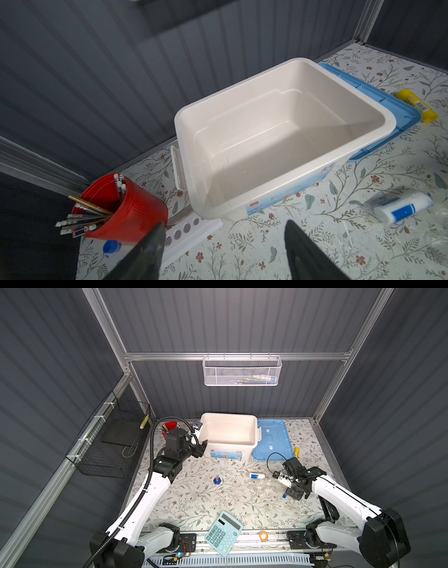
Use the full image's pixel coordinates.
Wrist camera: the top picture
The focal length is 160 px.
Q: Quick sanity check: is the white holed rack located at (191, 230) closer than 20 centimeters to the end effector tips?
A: no
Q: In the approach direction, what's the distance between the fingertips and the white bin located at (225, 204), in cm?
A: 9.3 centimeters
